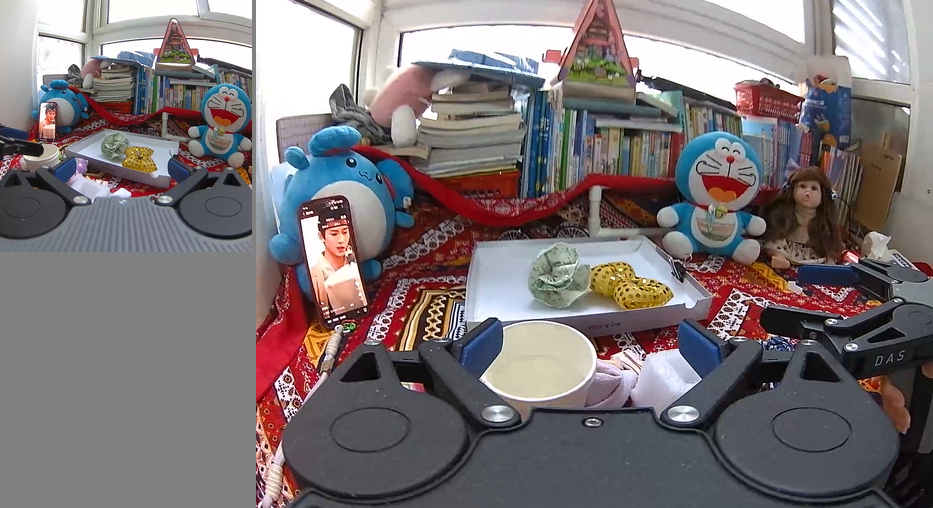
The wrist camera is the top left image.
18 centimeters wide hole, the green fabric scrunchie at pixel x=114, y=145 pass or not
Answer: Yes.
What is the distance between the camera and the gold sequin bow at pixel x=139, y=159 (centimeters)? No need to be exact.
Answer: 35 centimeters, roughly.
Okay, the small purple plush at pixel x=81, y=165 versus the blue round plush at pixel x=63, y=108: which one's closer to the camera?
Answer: I'd say the small purple plush.
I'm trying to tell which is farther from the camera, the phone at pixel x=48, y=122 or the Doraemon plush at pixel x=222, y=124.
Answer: The more distant is the phone.
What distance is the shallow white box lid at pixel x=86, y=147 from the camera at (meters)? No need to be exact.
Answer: Its depth is about 0.49 meters.
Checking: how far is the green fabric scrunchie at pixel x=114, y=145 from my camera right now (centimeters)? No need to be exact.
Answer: Roughly 42 centimeters from the viewpoint.
